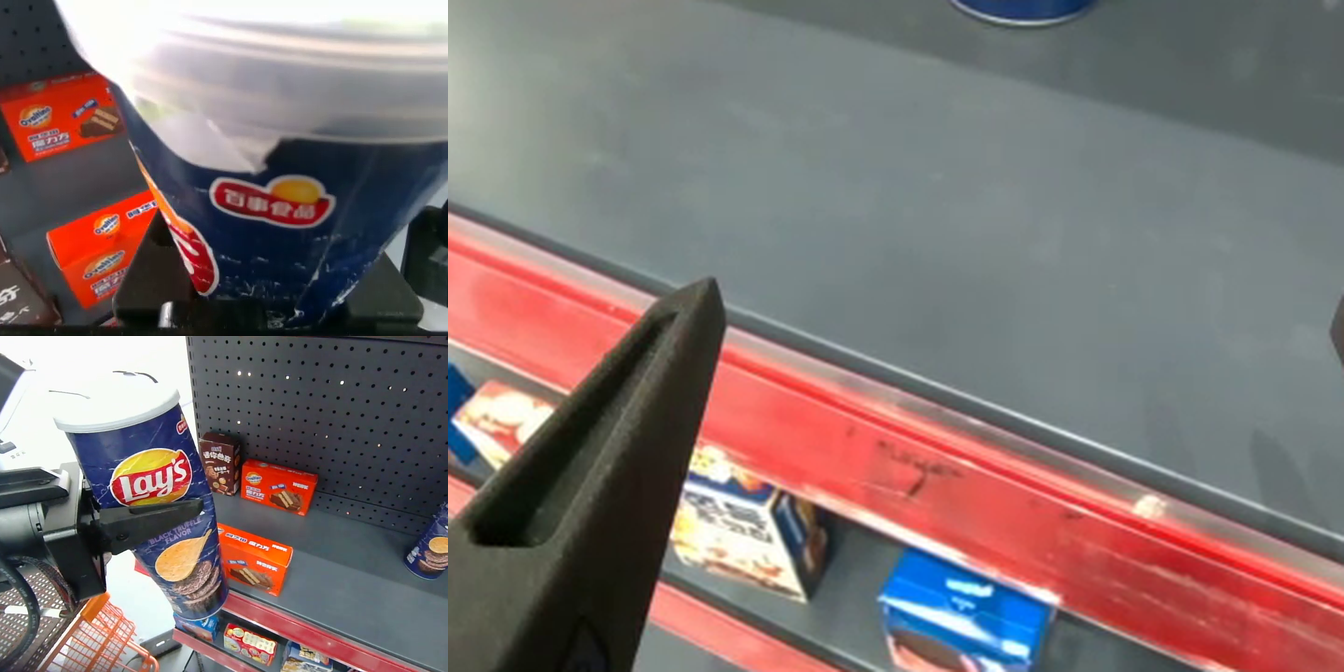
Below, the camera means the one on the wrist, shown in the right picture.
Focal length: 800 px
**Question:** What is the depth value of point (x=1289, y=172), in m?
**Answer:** It's 0.279 metres away.

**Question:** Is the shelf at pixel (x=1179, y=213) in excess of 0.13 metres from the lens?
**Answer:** yes

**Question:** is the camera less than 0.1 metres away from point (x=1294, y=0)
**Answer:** no

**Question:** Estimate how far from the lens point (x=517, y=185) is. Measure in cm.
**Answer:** Roughly 29.3 centimetres.

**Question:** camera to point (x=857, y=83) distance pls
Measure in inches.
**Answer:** Roughly 12.4 inches from the viewpoint.

